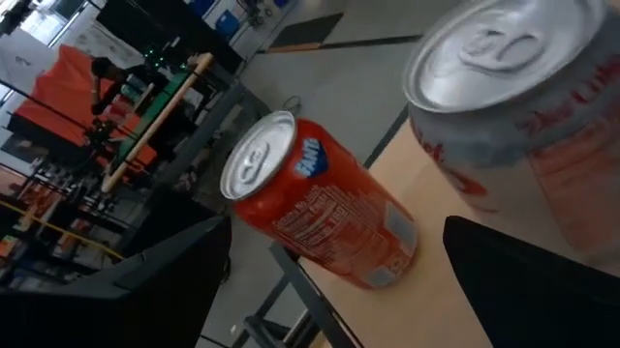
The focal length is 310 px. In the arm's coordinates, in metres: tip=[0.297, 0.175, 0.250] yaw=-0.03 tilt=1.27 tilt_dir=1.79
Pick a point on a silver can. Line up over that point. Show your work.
Silver can: pixel (524, 126)
Where the gripper would land: (455, 330)
Error right in the image ~ 0.065 m
Error up in the image ~ 0.010 m
Image right, in the arm's axes = (cos(yaw), sin(yaw)) = (cos(-0.03), sin(-0.03)) = (1.000, -0.030)
Image up, in the arm's axes = (-sin(yaw), cos(yaw)) = (0.030, 1.000)
Move = error right * image right + error up * image up = 0.065 * (1.000, -0.030) + 0.010 * (0.030, 1.000) = (0.065, 0.008) m
Target = tip + move = (0.297, 0.175) + (0.065, 0.008) = (0.362, 0.183) m
Distance to move = sqrt(0.065**2 + 0.008**2) = 0.065 m
Lined up already (within 0.02 m)? 0.065 >= 0.02, so no
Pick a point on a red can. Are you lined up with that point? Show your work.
Red can: pixel (320, 213)
Where the gripper would land: (455, 330)
Error right in the image ~ -0.021 m
Error up in the image ~ 0.031 m
Image right, in the arm's axes = (cos(yaw), sin(yaw)) = (cos(-0.03), sin(-0.03)) = (1.000, -0.030)
Image up, in the arm's axes = (-sin(yaw), cos(yaw)) = (0.030, 1.000)
Move = error right * image right + error up * image up = -0.021 * (1.000, -0.030) + 0.031 * (0.030, 1.000) = (-0.020, 0.032) m
Target = tip + move = (0.297, 0.175) + (-0.020, 0.032) = (0.277, 0.207) m
Distance to move = sqrt((-0.020)**2 + 0.032**2) = 0.038 m
Lined up (within 0.02 m)? 0.038 >= 0.02, so no
